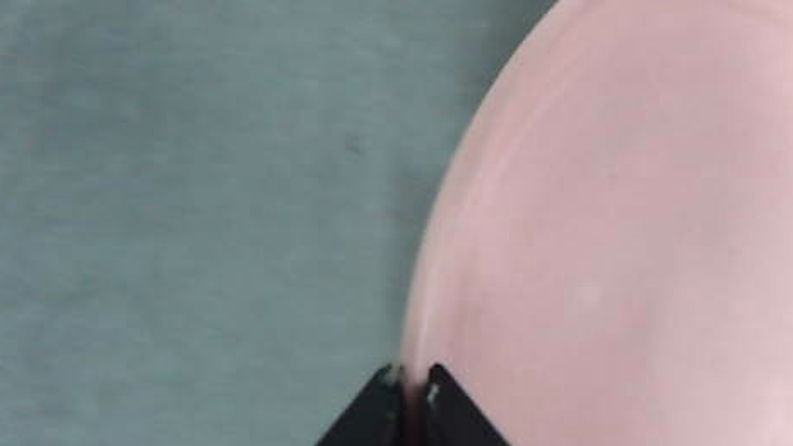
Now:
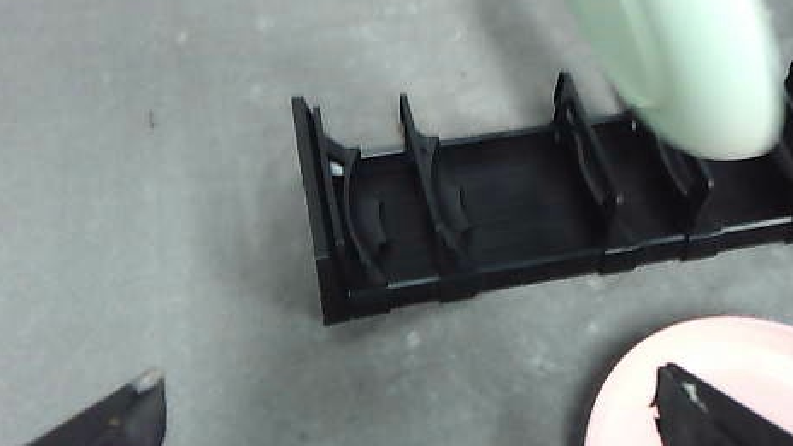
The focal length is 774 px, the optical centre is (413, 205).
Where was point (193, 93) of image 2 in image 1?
[397, 110]
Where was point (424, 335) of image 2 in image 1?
hidden
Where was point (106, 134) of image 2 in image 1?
[310, 154]
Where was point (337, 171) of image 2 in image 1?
hidden
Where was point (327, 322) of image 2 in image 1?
hidden
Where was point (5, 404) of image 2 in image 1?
[214, 442]
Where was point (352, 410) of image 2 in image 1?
out of view
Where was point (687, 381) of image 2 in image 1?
on the gripper
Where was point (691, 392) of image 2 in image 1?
on the gripper
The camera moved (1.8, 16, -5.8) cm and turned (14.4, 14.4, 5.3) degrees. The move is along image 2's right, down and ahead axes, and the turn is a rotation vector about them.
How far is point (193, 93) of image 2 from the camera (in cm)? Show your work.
Same point in image 1: (397, 110)
Lens distortion: small
Without the rotation = (397, 110) rotated by (-14.4, -14.4, -5.3) degrees = (196, 318)
Shift in y = 318 − 93 = 225 px
Pixels from centre = 318 − 205 = 113 px
Depth = (focal length × move down − pixels from centre × move ahead) / shift = (774 × 16 − 113 × (-5.8)) / 225 = (12384 − (-655.4)) / 225 = 13039.4 / 225 = 58.0 cm
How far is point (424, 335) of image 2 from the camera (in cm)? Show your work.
Same point in image 1: hidden, so can't triangulate
Depth ≈ 47.7 cm
